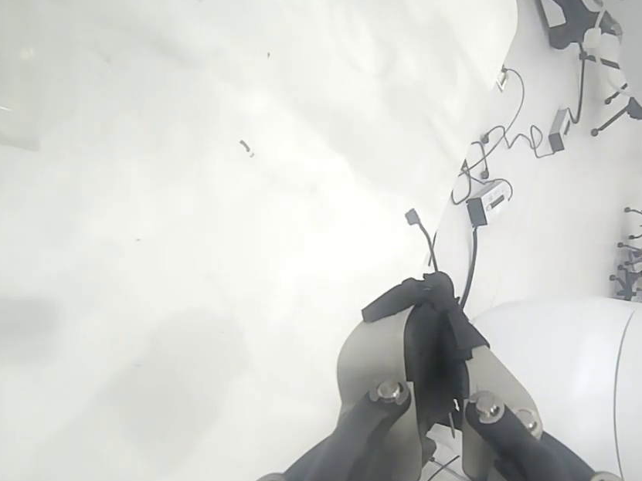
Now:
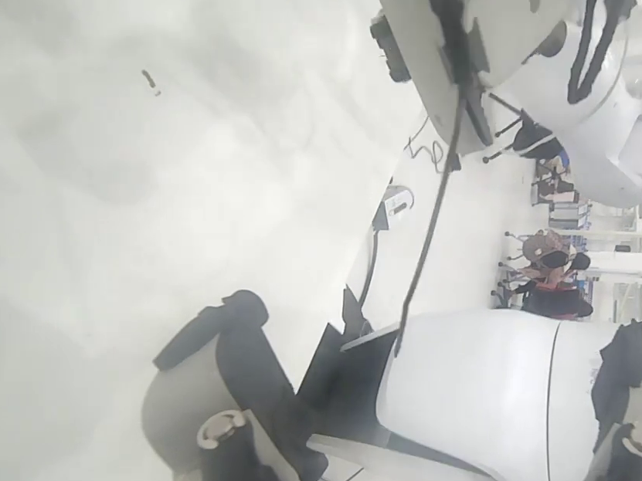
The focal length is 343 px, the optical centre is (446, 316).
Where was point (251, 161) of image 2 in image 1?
[324, 190]
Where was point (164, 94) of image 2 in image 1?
[258, 154]
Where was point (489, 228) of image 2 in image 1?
[604, 206]
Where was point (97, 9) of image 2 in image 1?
[209, 107]
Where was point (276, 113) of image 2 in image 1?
[342, 146]
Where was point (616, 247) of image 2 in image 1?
out of view
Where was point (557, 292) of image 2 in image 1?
out of view
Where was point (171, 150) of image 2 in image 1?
[264, 194]
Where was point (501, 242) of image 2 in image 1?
[620, 220]
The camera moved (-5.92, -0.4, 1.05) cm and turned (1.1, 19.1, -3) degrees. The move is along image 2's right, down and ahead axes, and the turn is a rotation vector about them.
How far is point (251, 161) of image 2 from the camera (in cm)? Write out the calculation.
In image 1: (324, 190)
Lens distortion: small
Corrected for the turn = (324, 190) rotated by (-1.1, -19.1, 3) degrees = (182, 162)
Disparity in x = 182 - 251 = -69 px
Pixels from centre = 182 - 446 = -264 px
Depth = (focal length * move right - pixels from centre * move ahead) / disparity = (343 * (-5.92) - (-264) * 1.05) / (-69) = (-2030.56 - (-277.2)) / (-69) = -1753.36 / (-69) = 25.4 cm
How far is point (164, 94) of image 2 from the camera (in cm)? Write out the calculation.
In image 1: (258, 154)
Lens distortion: small
Corrected for the turn = (258, 154) rotated by (-1.1, -19.1, 3) degrees = (84, 100)
Disparity in x = 84 - 164 = -80 px
Pixels from centre = 84 - 446 = -362 px
Depth = (focal length * move right - pixels from centre * move ahead) / disparity = (343 * (-5.92) - (-362) * 1.05) / (-80) = (-2030.56 - (-380.1)) / (-80) = -1650.46 / (-80) = 20.6 cm
